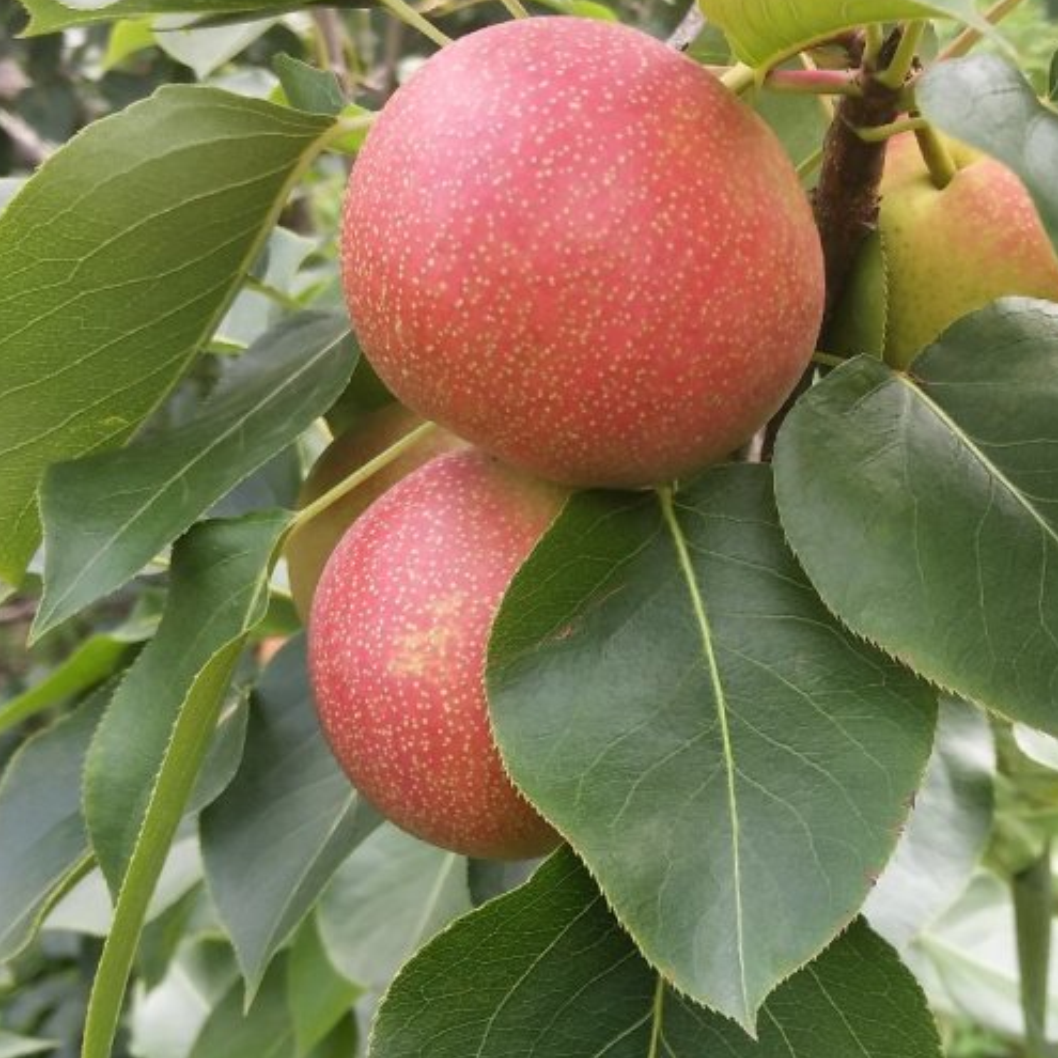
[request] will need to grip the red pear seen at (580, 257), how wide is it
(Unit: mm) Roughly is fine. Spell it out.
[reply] seventy millimetres
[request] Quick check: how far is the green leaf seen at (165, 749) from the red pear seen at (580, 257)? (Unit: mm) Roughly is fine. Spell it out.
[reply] one hundred eighteen millimetres
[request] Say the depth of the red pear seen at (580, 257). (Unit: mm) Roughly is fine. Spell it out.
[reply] two hundred ninety-four millimetres
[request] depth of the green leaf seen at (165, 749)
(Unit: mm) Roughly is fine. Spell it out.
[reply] three hundred forty-five millimetres
